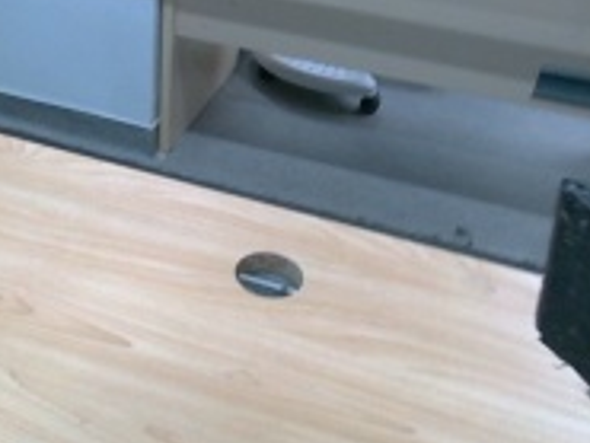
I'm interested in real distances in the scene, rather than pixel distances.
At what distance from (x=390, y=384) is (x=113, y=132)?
1.36 metres

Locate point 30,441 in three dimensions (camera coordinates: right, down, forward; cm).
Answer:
(-14.4, 12.0, 36.7)

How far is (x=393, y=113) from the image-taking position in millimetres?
2047

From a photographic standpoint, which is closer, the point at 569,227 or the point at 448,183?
the point at 569,227

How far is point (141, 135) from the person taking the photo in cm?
165.6

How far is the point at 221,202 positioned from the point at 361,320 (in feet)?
0.52

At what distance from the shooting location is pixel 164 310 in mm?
463

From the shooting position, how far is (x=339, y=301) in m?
0.50

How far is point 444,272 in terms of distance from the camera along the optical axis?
1.775 feet

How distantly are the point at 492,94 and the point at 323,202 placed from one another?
17.02 inches

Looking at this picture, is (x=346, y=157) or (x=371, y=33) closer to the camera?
(x=371, y=33)

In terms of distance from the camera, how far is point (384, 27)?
141.9 centimetres

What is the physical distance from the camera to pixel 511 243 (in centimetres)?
161.1

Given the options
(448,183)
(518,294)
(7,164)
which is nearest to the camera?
(518,294)

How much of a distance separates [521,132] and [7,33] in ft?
4.67

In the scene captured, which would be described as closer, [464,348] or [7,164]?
[464,348]

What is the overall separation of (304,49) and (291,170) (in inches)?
13.36

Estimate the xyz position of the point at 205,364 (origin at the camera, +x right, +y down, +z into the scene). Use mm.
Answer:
(-56, 88, 431)

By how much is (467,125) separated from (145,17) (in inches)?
39.63

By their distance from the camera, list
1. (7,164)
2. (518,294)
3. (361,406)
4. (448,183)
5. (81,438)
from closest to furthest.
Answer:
(81,438) → (361,406) → (518,294) → (7,164) → (448,183)

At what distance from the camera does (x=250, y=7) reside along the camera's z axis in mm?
1454

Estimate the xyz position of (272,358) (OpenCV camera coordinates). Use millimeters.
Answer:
(-16, 86, 445)

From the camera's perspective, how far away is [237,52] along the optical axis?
2.11m
